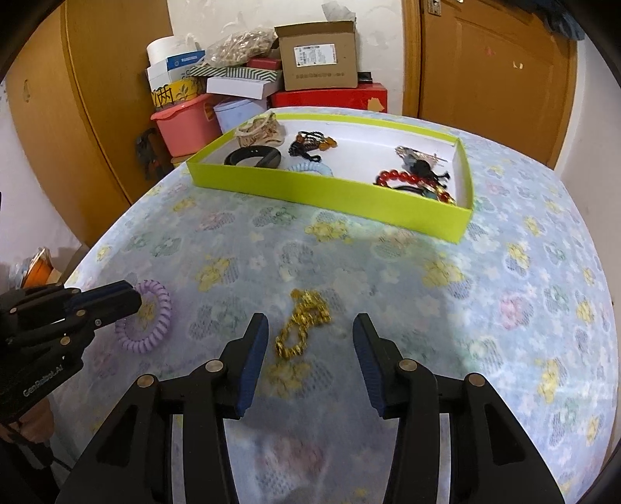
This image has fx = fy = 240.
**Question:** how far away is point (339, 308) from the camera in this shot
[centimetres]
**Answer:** 13.5 cm.

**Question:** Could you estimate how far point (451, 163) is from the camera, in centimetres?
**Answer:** 22.5 cm.

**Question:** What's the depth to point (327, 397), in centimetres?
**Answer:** 10.3 cm.

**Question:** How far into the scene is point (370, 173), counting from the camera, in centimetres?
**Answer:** 21.8 cm.

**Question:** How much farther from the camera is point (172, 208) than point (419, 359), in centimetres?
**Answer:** 11.5 cm.

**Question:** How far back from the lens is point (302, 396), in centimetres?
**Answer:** 10.5 cm.

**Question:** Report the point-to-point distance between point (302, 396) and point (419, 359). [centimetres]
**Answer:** 6.3 cm.

